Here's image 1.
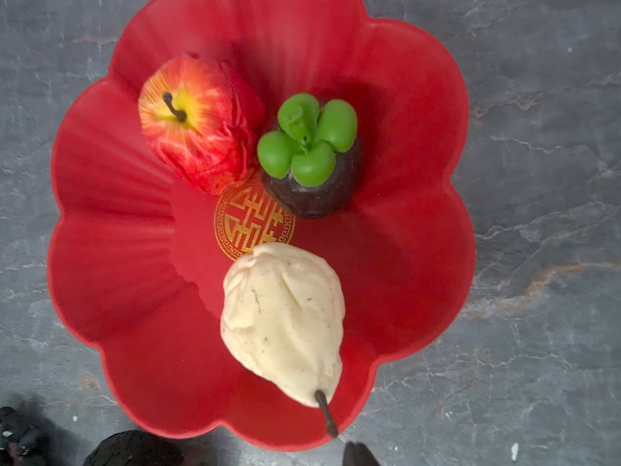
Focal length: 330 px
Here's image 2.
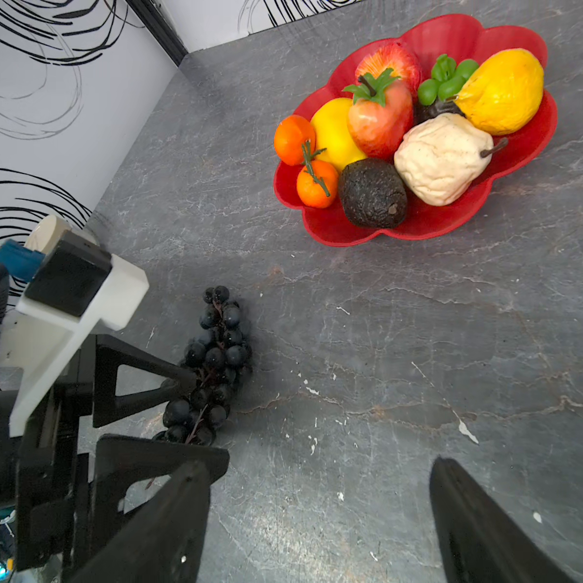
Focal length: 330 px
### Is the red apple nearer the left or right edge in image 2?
right

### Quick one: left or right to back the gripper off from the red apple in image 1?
right

